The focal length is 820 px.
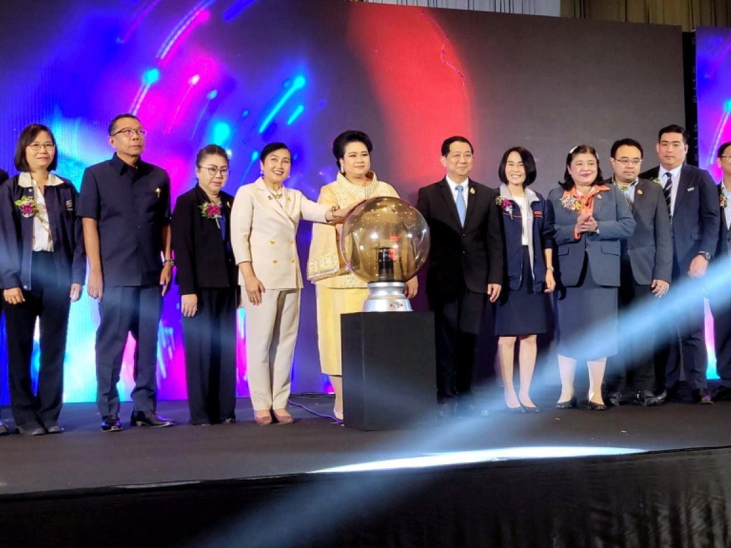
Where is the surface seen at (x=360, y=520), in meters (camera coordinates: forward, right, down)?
(2.25, -0.02, 0.67)

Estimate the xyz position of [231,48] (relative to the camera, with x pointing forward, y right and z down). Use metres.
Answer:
(5.75, -0.94, -1.58)

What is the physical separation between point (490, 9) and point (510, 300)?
3814 mm

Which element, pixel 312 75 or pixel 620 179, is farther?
pixel 312 75

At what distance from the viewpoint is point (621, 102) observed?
6.70m

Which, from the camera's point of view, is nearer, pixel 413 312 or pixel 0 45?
pixel 413 312

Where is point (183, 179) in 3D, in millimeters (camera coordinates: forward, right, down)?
(5618, -1254, -647)

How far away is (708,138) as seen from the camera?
22.0 feet

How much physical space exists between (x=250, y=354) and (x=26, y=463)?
1.52 meters

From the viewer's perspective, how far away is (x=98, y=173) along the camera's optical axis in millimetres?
4141

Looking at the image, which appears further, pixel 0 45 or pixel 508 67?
pixel 508 67

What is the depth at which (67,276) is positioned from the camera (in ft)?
13.2

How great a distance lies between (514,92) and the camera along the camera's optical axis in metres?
6.41

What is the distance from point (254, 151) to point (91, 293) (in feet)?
6.63

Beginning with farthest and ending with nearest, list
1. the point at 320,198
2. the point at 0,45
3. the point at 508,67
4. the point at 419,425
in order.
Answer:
the point at 508,67, the point at 0,45, the point at 320,198, the point at 419,425

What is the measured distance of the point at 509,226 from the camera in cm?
455

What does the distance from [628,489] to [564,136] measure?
449 centimetres

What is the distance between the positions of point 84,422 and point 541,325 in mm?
2506

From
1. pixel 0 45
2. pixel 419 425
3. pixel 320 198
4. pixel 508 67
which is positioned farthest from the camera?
pixel 508 67

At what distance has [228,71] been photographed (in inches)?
226

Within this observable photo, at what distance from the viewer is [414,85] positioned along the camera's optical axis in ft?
20.3

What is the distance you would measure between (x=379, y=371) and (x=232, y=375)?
1.06 meters

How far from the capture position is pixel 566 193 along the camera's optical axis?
466cm
